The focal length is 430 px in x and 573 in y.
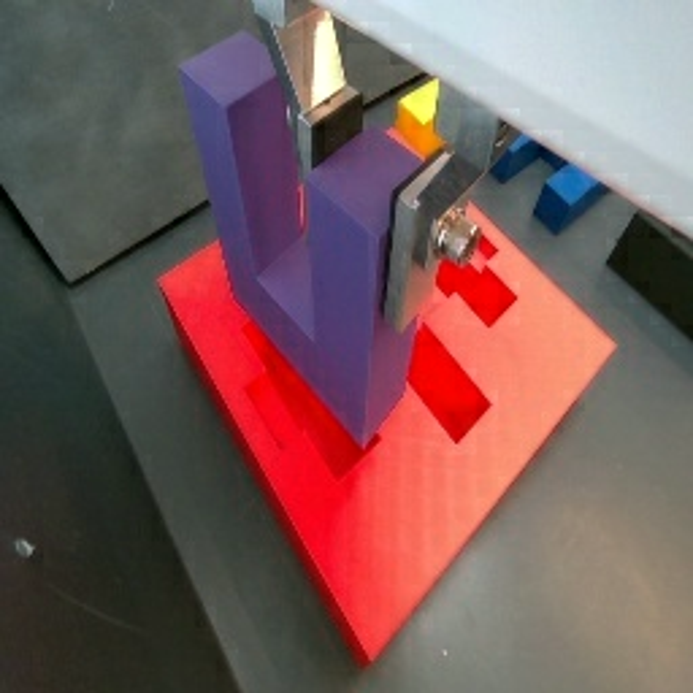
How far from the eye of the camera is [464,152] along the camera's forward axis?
0.108 metres

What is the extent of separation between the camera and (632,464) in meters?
0.311

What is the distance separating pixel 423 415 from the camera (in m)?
0.262

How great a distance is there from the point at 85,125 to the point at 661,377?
50.2 centimetres

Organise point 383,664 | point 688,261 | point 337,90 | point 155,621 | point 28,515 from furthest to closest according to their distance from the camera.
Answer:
point 688,261 > point 383,664 > point 155,621 > point 28,515 > point 337,90

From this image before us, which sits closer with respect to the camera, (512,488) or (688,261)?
(512,488)

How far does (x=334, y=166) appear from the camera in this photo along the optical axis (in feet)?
0.445

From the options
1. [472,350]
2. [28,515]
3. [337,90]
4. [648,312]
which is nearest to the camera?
[337,90]

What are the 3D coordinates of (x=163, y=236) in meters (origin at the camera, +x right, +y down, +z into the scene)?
(-0.161, -0.078, 0.390)

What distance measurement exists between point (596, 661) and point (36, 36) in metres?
0.514

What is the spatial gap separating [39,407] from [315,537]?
158 millimetres

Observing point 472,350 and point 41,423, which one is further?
point 472,350

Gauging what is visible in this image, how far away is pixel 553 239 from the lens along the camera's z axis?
41.0 centimetres

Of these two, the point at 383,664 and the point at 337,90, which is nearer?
the point at 337,90

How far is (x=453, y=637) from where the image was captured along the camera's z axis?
0.257 metres

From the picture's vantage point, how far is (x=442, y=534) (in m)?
0.230

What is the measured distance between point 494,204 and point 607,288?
0.120 metres

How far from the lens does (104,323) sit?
0.346m

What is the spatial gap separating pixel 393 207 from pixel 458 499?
0.525ft

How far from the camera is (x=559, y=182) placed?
40.1 cm

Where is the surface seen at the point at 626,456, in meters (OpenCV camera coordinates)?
(0.215, 0.060, 0.313)

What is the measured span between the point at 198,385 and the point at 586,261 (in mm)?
360

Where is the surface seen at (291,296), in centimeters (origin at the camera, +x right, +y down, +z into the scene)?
(-2.2, -1.9, 20.2)
